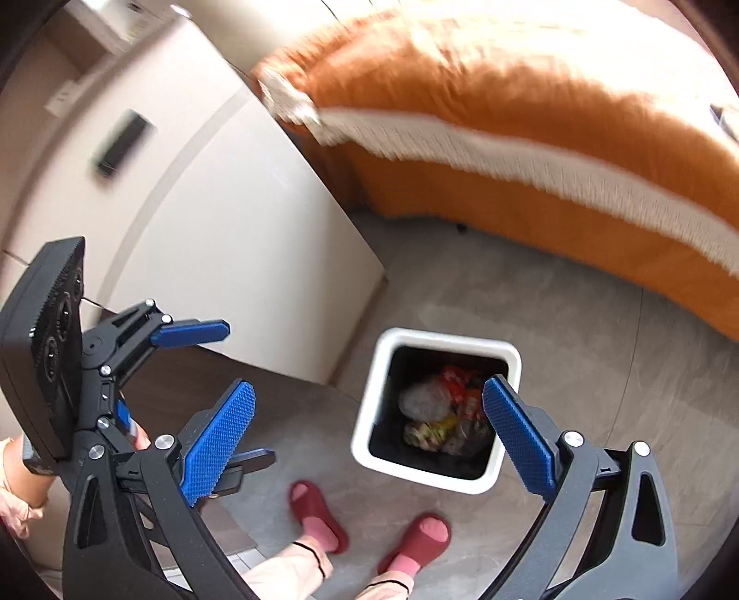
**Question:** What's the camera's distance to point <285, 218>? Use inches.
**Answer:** ~16.4 in

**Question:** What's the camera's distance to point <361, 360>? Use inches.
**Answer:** ~29.3 in

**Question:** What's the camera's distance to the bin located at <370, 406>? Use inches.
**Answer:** ~15.5 in

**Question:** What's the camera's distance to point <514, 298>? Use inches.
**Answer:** ~25.5 in

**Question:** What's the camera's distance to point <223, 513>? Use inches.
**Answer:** ~27.5 in

